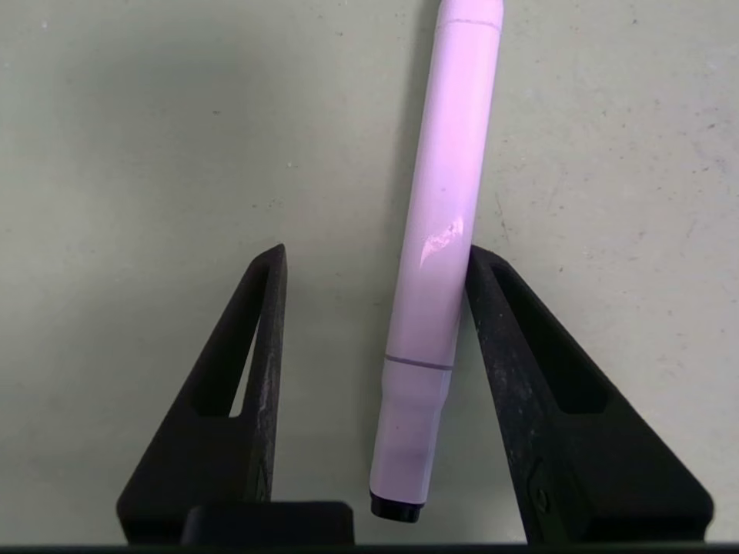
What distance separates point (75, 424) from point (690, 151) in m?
0.158

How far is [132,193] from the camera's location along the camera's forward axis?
0.381 ft

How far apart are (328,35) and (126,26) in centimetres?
4.9

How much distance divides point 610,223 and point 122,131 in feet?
0.381

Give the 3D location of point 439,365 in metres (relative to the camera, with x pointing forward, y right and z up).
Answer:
(0.117, 0.016, -0.021)

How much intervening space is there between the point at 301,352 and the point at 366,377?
0.054ft

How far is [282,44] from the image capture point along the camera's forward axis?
0.115 metres

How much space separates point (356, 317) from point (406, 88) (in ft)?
0.177

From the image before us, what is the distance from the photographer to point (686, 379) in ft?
0.377

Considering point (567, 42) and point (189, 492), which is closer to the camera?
point (189, 492)

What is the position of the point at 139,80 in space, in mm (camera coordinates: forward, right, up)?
(116, -56, 48)

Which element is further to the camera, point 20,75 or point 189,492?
point 20,75

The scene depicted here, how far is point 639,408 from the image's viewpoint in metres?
0.115

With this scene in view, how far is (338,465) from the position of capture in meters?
0.116

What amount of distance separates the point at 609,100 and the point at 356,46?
5.8 centimetres

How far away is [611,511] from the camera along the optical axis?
0.237ft

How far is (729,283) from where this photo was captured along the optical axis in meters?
0.115

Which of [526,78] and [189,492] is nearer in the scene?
[189,492]

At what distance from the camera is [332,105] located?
0.378 ft

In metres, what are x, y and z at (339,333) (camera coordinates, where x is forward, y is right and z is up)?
(0.116, -0.007, -0.013)

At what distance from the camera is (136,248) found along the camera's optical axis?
11.6cm
